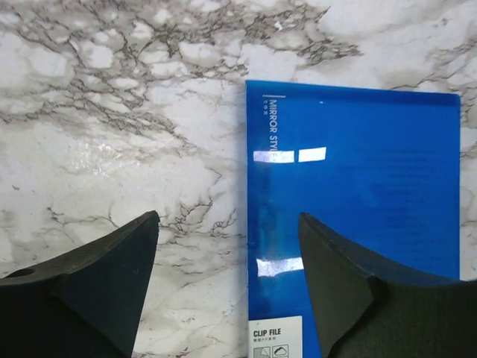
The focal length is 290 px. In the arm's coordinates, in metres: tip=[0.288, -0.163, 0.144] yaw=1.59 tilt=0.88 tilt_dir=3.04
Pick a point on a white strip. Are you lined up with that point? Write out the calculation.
White strip: at (261, 156)
Going straight down, the gripper lands at: (213, 202)
Error right in the picture ≈ 0.047 m
Error up in the picture ≈ 0.044 m
Picture right, in the arm's axes = (cos(yaw), sin(yaw)) = (cos(1.59), sin(1.59)) = (-0.019, 1.000)
Picture up, in the arm's axes = (-sin(yaw), cos(yaw)) = (-1.000, -0.019)
Move = error right × picture right + error up × picture up = 0.047 × (-0.019, 1.000) + 0.044 × (-1.000, -0.019) = (-0.045, 0.046) m
New position = tip + move = (0.288, -0.163) + (-0.045, 0.046) = (0.243, -0.117) m
Length of the move = √((-0.045)² + 0.046²) = 0.064 m
Lined up (within 0.02 m)? 0.064 ≥ 0.02, so no
